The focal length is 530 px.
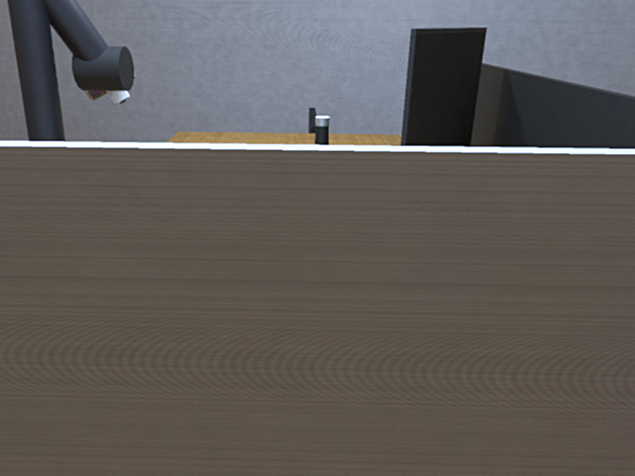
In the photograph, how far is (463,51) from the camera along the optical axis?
113.0cm

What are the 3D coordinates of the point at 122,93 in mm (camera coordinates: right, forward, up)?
(-428, 1138, 318)

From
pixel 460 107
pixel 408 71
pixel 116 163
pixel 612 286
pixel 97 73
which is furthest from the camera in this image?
pixel 460 107

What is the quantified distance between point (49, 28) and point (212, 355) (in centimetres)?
70.4

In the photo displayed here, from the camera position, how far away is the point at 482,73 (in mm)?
1522

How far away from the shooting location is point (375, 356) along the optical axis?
1.841 feet

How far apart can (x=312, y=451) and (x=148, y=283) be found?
0.272 m

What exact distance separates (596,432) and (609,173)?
30.0cm

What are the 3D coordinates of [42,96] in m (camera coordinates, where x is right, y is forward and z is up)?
(-0.490, 0.918, 0.252)

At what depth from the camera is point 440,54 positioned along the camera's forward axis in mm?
971

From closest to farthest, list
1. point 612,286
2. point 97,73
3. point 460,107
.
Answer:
point 612,286, point 97,73, point 460,107

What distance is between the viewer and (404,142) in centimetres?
88.0

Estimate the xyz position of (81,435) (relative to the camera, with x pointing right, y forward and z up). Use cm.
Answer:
(-27.0, 59.2, -22.7)

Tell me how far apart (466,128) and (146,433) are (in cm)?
104.1

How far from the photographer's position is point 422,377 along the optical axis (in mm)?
573

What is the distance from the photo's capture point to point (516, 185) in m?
0.495

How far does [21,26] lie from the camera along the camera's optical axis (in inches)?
34.41

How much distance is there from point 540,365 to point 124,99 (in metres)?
0.977

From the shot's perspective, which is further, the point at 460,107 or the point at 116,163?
the point at 460,107

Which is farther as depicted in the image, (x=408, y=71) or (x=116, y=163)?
(x=408, y=71)

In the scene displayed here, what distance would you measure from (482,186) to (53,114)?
31.18 inches

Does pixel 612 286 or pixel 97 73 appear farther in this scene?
pixel 97 73

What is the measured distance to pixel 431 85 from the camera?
954 millimetres
